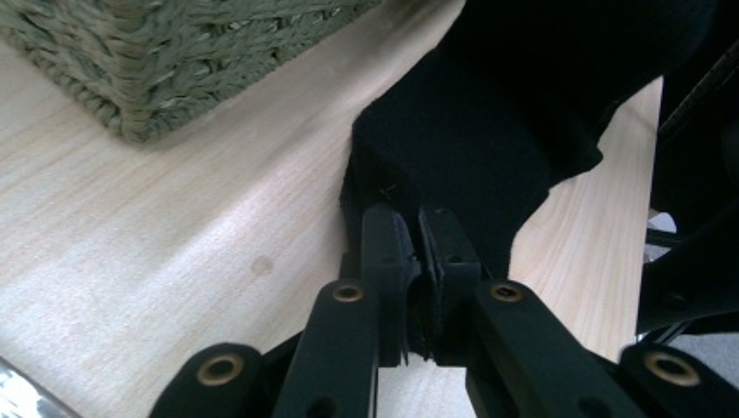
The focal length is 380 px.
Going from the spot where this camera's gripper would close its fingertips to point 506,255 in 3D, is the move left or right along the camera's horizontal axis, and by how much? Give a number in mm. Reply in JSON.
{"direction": "right", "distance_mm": 44}

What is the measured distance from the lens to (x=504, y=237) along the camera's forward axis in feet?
0.51

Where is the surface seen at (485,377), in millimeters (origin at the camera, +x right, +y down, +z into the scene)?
(21, 31, 68)

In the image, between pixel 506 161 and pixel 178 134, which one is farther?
pixel 506 161

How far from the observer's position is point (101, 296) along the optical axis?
0.09 meters

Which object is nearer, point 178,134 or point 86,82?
point 86,82

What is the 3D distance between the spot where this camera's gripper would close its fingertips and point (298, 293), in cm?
3.6

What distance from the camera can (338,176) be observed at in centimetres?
13.4

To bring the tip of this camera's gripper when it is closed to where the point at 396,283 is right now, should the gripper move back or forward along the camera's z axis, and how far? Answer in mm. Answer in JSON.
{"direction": "back", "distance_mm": 39}

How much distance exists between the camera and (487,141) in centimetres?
17.7

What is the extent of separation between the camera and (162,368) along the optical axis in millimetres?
92

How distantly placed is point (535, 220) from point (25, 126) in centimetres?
19.0

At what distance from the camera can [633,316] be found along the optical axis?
0.18 metres

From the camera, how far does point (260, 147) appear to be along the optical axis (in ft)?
0.42

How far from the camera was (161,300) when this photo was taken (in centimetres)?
9.8

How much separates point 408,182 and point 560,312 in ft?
0.31

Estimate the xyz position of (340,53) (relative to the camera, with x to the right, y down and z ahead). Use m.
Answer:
(-0.013, -0.068, 0.164)

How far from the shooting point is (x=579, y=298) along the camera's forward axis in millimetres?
171

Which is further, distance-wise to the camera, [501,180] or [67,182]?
[501,180]

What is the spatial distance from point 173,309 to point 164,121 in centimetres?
5.2

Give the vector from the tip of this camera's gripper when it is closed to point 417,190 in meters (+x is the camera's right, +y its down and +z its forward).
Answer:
(0.006, -0.014, 0.012)

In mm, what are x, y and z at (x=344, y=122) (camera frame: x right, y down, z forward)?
(-10, -34, 149)

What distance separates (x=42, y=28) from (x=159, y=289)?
0.07 metres

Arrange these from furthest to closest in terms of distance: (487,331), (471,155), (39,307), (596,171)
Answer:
1. (596,171)
2. (471,155)
3. (39,307)
4. (487,331)

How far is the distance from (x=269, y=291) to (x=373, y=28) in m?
0.14

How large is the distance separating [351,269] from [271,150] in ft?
0.21

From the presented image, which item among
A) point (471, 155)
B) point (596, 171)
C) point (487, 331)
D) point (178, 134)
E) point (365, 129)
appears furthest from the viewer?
point (596, 171)
